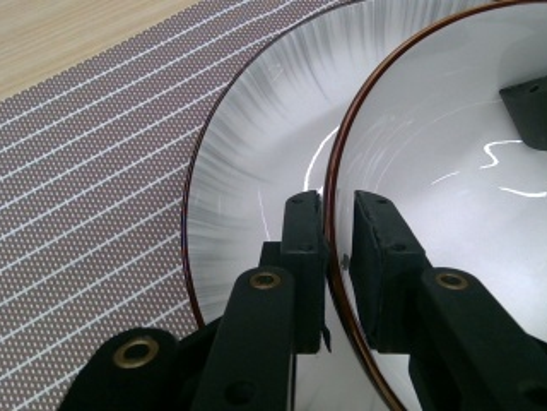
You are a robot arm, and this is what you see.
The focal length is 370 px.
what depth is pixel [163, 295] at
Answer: 14.8 cm
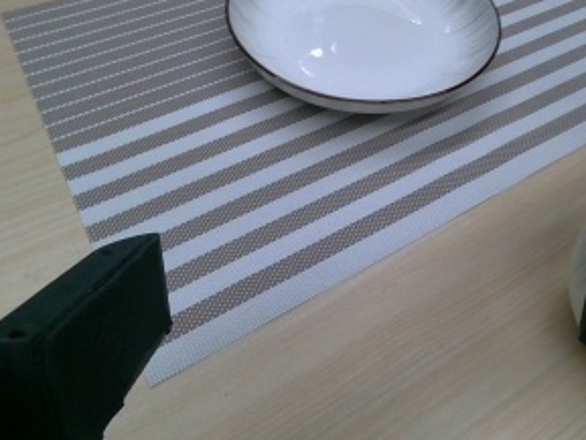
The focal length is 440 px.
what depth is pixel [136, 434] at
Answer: 18.7 cm
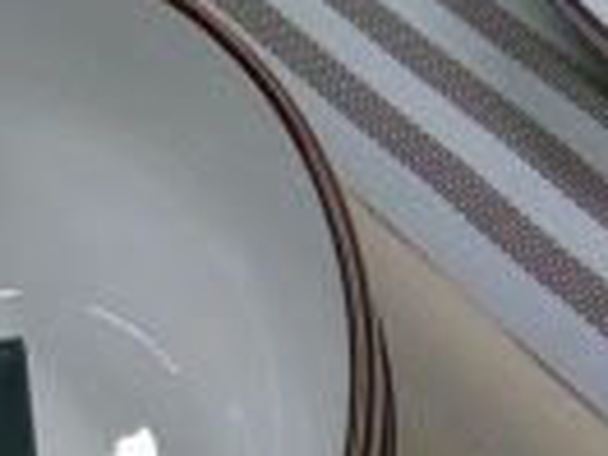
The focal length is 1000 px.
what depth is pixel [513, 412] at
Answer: 21.8 cm
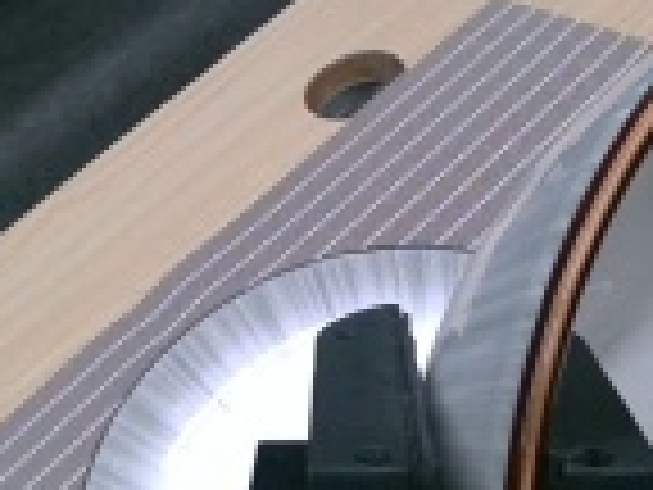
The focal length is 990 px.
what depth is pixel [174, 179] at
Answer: 47.0 cm
